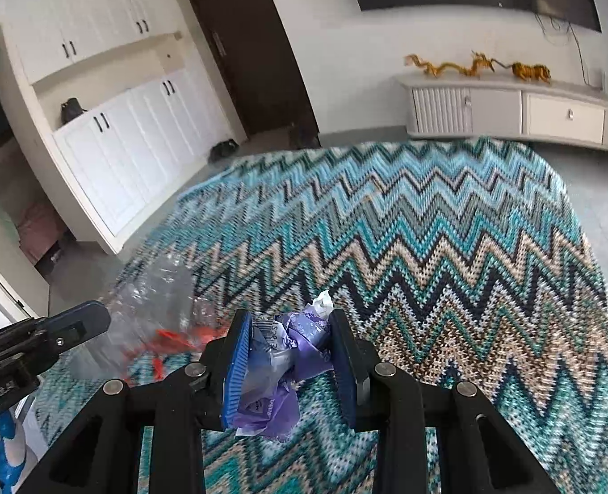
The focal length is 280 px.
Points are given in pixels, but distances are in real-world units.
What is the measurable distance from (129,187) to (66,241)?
5.269ft

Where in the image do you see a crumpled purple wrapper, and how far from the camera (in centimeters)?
(293, 345), 10.8 centimeters

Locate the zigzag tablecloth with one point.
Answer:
(440,229)

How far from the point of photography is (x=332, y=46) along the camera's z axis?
4.183 ft

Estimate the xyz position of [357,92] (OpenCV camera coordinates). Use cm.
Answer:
(32.6, -91.6, 143.3)

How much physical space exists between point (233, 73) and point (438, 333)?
2712mm

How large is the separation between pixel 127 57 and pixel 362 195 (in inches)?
98.78

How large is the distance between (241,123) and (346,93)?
1421 millimetres

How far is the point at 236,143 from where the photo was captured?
96.21 inches

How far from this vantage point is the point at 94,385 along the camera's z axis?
0.677 ft

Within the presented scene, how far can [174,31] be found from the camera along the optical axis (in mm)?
1696

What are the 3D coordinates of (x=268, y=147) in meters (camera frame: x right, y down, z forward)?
(-0.280, -0.811, 2.127)

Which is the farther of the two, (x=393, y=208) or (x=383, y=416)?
(x=393, y=208)

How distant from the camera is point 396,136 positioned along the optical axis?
1457 millimetres

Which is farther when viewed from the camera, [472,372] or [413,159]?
[413,159]

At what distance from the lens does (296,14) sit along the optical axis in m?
1.185

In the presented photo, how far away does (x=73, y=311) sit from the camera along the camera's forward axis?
0.383ft

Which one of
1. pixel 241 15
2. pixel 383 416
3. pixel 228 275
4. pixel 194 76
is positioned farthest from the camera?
pixel 194 76

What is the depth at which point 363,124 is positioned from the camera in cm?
157.7
